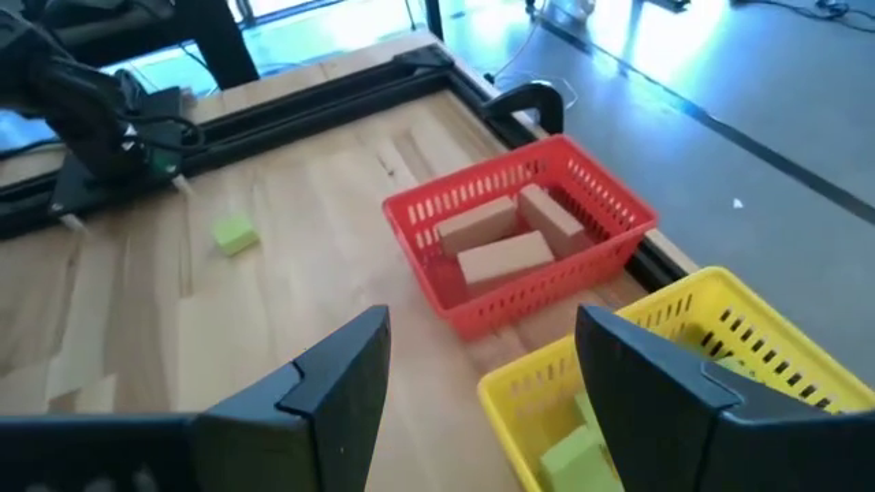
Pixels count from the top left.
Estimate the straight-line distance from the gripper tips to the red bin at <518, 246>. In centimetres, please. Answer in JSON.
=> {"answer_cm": 19.9}
